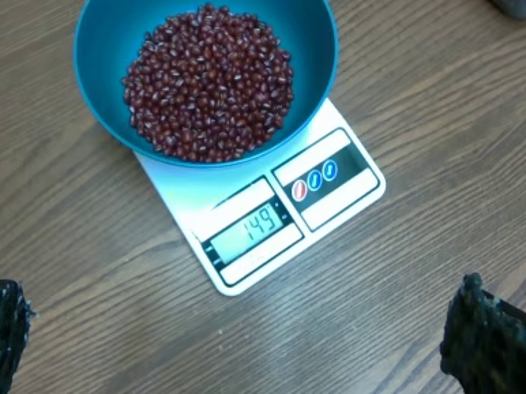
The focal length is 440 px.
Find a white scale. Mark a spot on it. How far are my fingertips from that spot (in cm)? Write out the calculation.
Where the fingertips would meet: pixel (239, 306), depth ≈ 9.5 cm
White scale: pixel (255, 209), depth ≈ 33.1 cm
Forward = object depth − fingertip depth = 33.1 − 9.5 = 23.6 cm
Right of the fingertips ≈ 0.9 cm
Down from the fingertips ≈ 1.1 cm
Total distance = √(forward² + right² + down²) = √(23.6² + 0.9² + 1.1²) = 23.6 cm
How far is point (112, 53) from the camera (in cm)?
31.9
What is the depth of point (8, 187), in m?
0.353
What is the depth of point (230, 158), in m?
0.311
